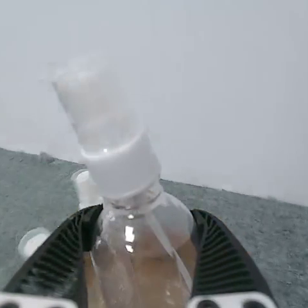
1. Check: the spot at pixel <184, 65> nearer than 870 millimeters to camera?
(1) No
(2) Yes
2
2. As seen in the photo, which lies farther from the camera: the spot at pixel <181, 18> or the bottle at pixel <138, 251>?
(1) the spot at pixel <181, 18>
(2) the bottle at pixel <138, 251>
1
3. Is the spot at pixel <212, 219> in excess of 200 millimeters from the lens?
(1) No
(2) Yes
1
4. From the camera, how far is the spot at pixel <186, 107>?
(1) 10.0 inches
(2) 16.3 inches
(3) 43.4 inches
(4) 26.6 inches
2
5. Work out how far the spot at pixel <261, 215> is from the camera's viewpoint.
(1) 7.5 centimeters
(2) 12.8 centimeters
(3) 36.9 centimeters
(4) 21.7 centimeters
3
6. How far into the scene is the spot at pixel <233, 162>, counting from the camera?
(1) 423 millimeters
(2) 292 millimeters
1
